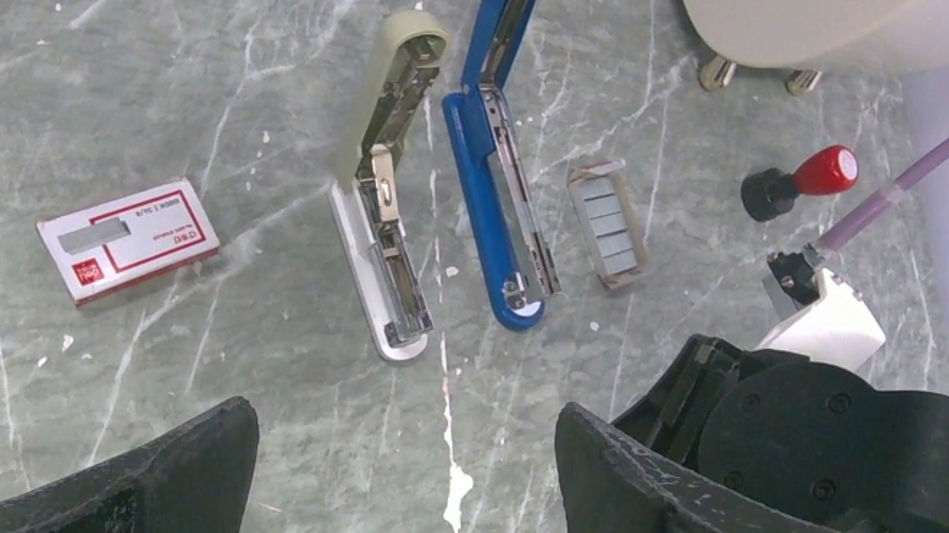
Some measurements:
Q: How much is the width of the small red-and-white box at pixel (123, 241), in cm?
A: A gripper closing on the small red-and-white box at pixel (123, 241) needs an opening of about 3.8 cm.
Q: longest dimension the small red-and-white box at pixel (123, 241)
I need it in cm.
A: Measured along its longest side, the small red-and-white box at pixel (123, 241) is about 6.8 cm.
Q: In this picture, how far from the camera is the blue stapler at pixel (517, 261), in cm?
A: The distance from the camera to the blue stapler at pixel (517, 261) is 37.4 cm.
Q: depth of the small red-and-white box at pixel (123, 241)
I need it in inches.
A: The camera is separated from the small red-and-white box at pixel (123, 241) by 11.0 in.
